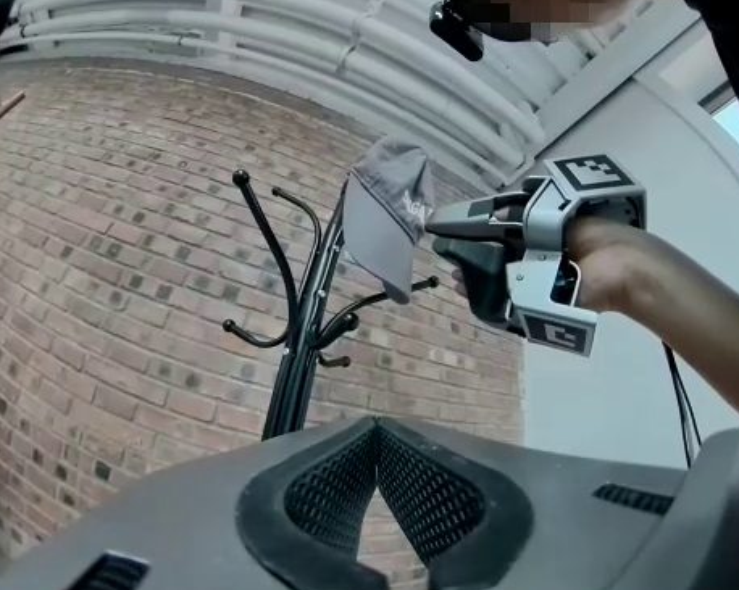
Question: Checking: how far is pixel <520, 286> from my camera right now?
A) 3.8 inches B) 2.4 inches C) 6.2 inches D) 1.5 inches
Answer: C

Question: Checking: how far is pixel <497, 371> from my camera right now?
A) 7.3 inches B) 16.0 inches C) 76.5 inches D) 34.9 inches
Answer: D

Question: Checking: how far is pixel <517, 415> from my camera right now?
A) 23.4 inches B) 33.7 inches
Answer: B

